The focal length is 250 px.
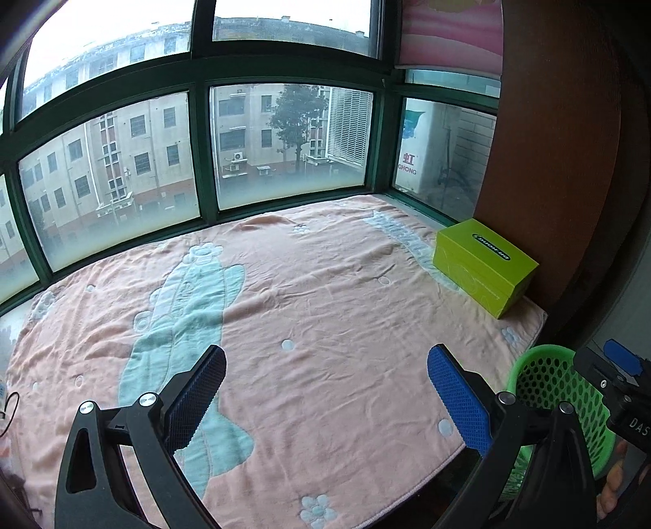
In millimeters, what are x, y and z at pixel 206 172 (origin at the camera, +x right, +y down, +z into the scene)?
(-315, -280, 576)

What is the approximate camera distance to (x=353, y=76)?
594 mm

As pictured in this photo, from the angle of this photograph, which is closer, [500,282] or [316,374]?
[316,374]

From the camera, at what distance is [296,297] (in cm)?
44.1

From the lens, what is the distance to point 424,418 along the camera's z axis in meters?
0.264

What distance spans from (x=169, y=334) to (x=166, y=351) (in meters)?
0.034

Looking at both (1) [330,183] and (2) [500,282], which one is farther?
(1) [330,183]

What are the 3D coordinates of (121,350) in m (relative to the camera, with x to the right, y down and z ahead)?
(-0.347, 0.124, 0.308)

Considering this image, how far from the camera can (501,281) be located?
370 millimetres

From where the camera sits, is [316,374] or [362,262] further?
[362,262]

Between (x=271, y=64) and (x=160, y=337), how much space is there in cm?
67.9

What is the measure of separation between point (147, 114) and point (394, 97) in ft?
2.584

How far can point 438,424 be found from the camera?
10.06 inches

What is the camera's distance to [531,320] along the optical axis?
387 millimetres

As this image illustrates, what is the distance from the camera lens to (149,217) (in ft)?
1.881

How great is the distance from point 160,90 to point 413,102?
2.655 ft

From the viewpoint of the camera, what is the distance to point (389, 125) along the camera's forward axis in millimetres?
768
